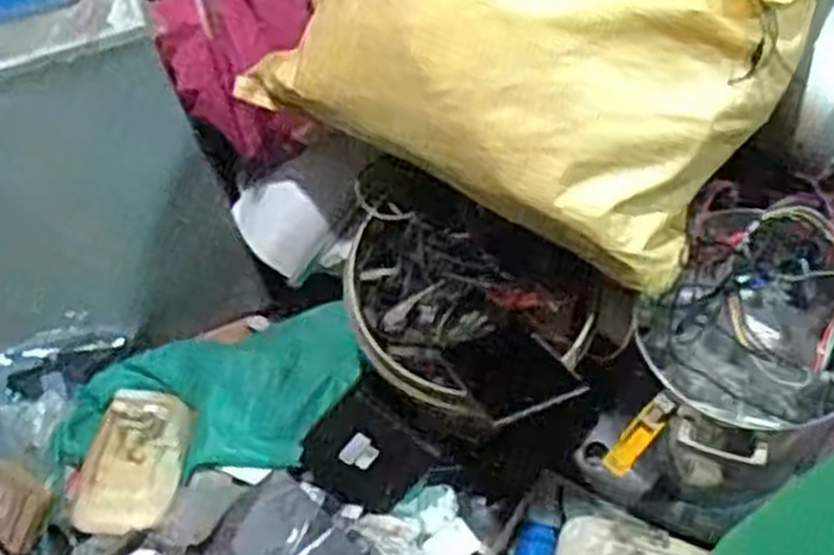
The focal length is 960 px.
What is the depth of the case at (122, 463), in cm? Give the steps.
Edge pixels: (168, 394), (97, 537)
Real size ≈ 20.3 cm
Size in pixels = √((168 - 97)² + (537 - 394)²) = 160 px
Distance from the camera = focal length · real size / size in pixels = 960 · 20.3 / 160 = 121.8 cm
